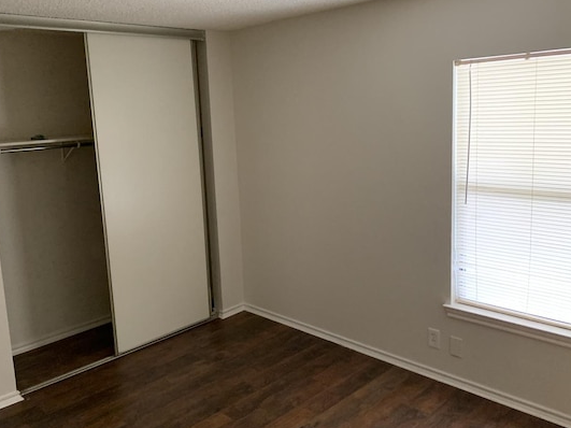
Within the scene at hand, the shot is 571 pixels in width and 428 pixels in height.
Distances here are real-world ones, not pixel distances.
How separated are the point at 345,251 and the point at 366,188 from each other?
49cm

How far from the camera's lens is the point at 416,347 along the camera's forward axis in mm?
3515

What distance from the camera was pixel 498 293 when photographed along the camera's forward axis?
3.14m

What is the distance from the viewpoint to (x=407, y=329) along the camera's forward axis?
140 inches

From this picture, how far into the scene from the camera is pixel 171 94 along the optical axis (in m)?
4.01

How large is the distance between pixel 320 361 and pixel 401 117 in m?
1.70

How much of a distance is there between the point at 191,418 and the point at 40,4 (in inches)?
96.8

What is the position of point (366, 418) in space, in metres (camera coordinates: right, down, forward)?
(0.44, 1.13, 3.05)

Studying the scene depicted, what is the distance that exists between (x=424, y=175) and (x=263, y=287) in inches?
70.6

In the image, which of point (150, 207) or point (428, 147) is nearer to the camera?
point (428, 147)

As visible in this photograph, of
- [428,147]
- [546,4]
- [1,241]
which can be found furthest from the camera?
[1,241]

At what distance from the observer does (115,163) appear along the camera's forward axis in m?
3.73

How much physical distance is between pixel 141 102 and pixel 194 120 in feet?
1.62

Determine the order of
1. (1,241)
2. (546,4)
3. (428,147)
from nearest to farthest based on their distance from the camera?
(546,4)
(428,147)
(1,241)

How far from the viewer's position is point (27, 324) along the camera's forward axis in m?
4.03

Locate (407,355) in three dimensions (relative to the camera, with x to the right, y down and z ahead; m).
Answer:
(0.78, 0.91, 3.58)

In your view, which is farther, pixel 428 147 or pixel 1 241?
pixel 1 241

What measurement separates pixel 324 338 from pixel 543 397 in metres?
1.53

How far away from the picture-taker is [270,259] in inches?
172

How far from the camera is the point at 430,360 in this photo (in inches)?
136

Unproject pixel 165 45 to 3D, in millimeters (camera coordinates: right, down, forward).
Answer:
(-882, -1232, 3925)

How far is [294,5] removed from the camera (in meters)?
3.30
